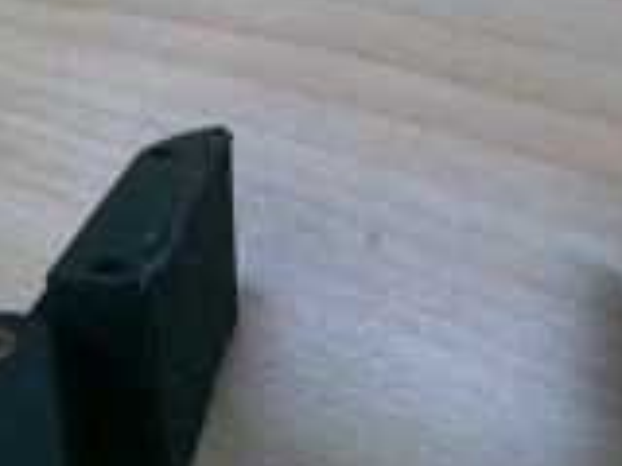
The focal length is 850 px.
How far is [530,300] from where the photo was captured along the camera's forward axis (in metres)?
0.111

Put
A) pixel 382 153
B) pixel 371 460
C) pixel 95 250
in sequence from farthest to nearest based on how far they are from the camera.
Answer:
pixel 382 153, pixel 371 460, pixel 95 250

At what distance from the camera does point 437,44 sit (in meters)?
0.134

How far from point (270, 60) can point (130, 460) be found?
0.076 metres

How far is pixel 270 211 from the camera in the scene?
12.0cm

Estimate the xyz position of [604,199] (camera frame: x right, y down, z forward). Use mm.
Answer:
(42, -5, 118)

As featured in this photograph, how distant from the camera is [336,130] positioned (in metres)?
0.126

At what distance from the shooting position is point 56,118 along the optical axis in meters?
0.130

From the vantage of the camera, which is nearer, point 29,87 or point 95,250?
point 95,250

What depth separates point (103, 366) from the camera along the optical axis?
72 mm

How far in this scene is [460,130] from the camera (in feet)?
0.411

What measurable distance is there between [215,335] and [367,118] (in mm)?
47

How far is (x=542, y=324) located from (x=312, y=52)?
0.185ft

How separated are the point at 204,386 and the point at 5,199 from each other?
0.173ft

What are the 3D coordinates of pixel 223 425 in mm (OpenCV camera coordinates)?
(-10, 23, 105)

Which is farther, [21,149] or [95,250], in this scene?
[21,149]

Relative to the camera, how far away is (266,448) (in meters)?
0.103

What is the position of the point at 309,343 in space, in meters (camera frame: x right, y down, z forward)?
(0.000, 0.014, 0.110)

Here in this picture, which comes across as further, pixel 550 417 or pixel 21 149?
pixel 21 149

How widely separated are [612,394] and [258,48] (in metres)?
0.074

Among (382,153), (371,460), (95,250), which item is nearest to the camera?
(95,250)

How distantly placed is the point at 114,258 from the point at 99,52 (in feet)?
0.238

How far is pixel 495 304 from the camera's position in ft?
0.365
